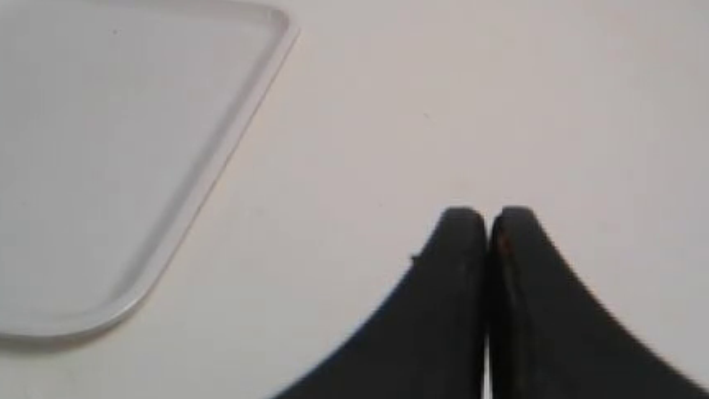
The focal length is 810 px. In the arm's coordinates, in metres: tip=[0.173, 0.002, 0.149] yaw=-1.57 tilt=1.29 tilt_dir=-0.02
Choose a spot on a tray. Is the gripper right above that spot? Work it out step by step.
Tray: at (84, 133)
Going straight down, the gripper lands: below the image
Error right in the image ≈ -0.178 m
Error up in the image ≈ 0.237 m
Image right, in the arm's axes = (cos(yaw), sin(yaw)) = (cos(-1.57), sin(-1.57)) = (0.001, -1.000)
Image up, in the arm's axes = (-sin(yaw), cos(yaw)) = (1.000, 0.001)
Move = error right · image right + error up · image up = -0.178 · (0.001, -1.000) + 0.237 · (1.000, 0.001) = (0.237, 0.178) m
New position = tip + move = (0.173, 0.002) + (0.237, 0.178) = (0.410, 0.180) m
Distance to move = √(0.237² + 0.178²) = 0.296 m
Lined up (within 0.02 m)? 0.296 ≥ 0.02, so no
